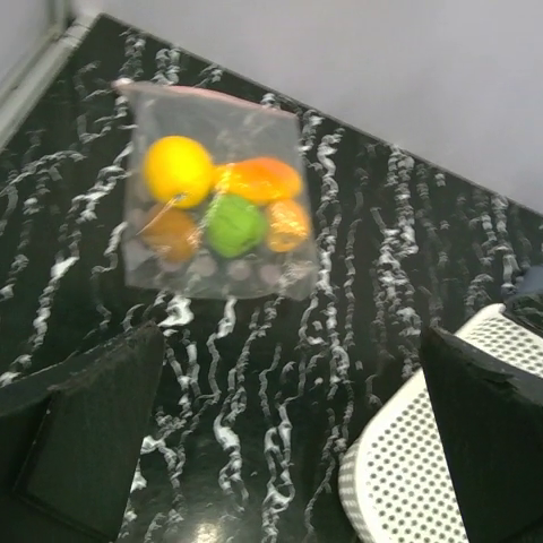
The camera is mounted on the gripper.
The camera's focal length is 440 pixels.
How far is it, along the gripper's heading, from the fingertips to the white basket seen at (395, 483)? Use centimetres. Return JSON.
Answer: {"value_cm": 5.6}
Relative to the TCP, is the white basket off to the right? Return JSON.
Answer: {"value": true}
